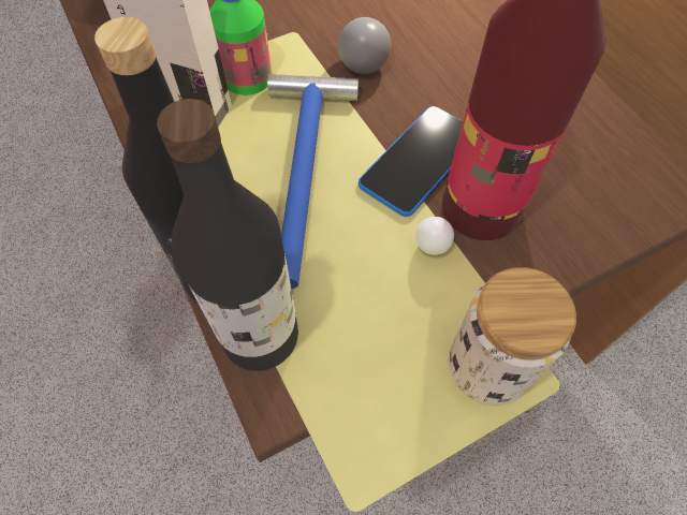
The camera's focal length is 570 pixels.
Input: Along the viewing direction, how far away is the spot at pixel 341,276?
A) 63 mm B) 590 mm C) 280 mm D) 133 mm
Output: B
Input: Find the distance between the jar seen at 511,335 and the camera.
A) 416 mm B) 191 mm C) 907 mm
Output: A
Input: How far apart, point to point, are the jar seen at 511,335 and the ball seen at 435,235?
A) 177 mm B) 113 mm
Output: A
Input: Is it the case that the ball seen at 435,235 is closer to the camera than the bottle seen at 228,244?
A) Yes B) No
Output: B
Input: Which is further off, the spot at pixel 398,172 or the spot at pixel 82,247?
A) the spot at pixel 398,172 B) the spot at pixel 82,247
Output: B
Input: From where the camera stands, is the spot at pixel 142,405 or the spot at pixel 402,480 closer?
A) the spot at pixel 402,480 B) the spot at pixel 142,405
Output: A
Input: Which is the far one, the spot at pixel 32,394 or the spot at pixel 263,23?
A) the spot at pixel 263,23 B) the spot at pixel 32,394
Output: B
